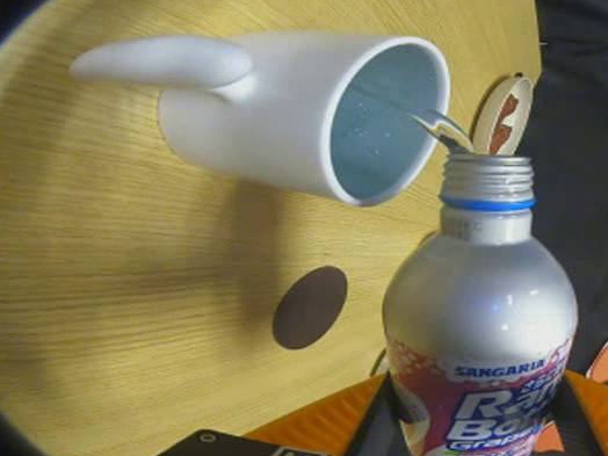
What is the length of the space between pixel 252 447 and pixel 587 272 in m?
0.693

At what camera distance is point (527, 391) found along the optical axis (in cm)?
8.9

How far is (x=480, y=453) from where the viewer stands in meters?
0.102

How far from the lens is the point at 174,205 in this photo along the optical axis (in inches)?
6.65

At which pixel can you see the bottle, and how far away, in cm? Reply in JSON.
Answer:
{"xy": [480, 323], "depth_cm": 8.7}

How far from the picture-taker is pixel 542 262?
3.56 inches

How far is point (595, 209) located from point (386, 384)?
0.634 m

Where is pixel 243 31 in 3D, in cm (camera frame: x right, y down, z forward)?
(-4.1, -10.3, 15.4)

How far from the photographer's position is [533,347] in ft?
0.274

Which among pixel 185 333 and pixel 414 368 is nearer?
pixel 414 368

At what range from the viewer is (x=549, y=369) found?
88 mm

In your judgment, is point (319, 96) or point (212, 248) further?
point (212, 248)

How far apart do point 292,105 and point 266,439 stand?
0.113 m

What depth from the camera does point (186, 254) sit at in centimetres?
18.4

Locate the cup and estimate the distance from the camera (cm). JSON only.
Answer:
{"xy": [315, 111], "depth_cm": 10.4}

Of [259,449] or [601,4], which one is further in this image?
[601,4]

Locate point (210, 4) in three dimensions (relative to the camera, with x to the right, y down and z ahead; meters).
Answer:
(-0.056, -0.108, 0.133)

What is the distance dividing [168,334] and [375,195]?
14.0cm

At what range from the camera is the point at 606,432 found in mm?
63
